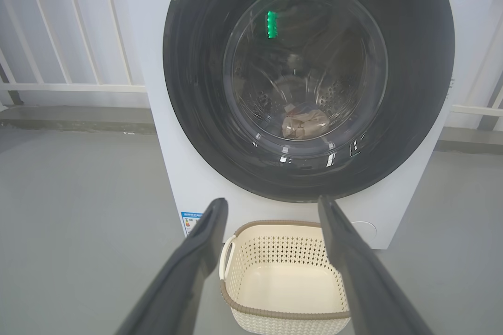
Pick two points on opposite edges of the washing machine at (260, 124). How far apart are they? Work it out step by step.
Real span ≈ 56.6 cm
Endpoints: (155, 124), (443, 124)
Span in pixels = 443 - 155 = 288 px
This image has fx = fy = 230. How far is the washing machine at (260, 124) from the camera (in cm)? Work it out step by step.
Distance from the camera = focal length * real span / span in pixels = 230 * 56.6 / 288 = 45.2 cm
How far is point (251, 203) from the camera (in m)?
0.550
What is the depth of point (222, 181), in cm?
51.6
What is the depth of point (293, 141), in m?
0.535
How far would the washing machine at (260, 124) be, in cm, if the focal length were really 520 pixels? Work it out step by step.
Distance from the camera = focal length * real span / span in pixels = 520 * 56.6 / 288 = 102.2 cm
